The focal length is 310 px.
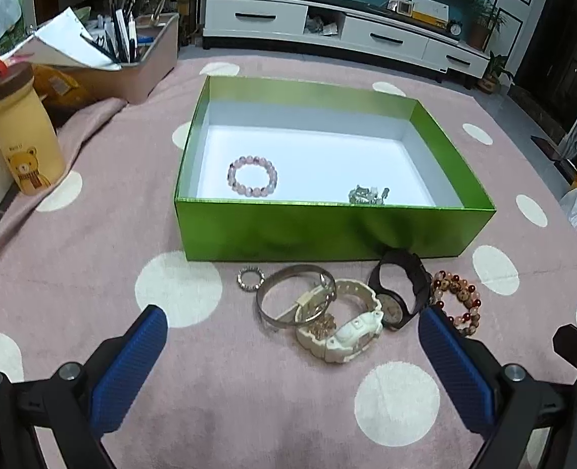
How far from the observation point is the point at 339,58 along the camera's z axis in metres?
1.759

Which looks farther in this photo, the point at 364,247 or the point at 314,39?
the point at 314,39

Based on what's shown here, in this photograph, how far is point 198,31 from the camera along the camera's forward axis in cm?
162.0

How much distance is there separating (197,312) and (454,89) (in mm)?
2363

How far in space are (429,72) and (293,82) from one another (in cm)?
205.2

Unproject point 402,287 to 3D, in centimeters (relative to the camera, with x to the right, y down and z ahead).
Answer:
(10.4, 4.9, 26.9)

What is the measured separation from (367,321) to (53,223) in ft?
0.987

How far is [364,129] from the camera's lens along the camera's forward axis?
1.304ft

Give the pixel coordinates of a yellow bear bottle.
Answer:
(21, 136)

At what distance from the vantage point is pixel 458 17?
1.688 meters

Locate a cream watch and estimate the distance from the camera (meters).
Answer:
(342, 328), 0.197 meters

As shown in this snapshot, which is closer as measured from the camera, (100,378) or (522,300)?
(100,378)

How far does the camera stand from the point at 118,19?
1.078 ft

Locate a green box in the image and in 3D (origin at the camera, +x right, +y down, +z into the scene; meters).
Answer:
[332,237], at (0.035, 0.002, 0.244)

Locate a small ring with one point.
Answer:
[250, 277]

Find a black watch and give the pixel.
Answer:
(398, 290)

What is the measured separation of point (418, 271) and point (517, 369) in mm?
210

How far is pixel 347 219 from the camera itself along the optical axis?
0.744 ft

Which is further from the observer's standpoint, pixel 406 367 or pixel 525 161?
pixel 525 161

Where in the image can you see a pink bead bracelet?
[252, 177]

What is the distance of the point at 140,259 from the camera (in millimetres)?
246

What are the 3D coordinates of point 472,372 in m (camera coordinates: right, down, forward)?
(0.050, 0.038, 0.068)

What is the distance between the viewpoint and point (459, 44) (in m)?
1.658
